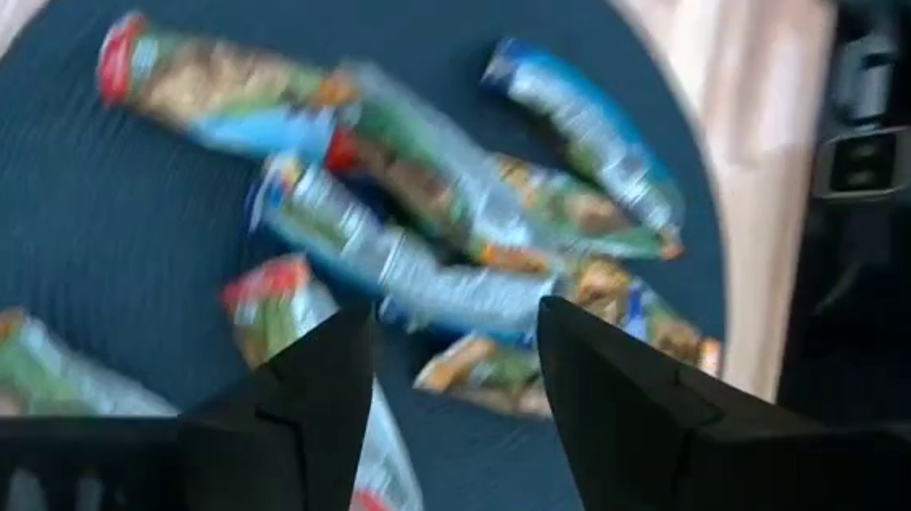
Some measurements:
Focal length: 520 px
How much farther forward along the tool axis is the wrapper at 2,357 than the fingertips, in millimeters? approx. 54 millimetres
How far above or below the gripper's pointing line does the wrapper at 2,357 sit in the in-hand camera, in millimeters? 45 millimetres down
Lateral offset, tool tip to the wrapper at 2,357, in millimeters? 151 millimetres to the left
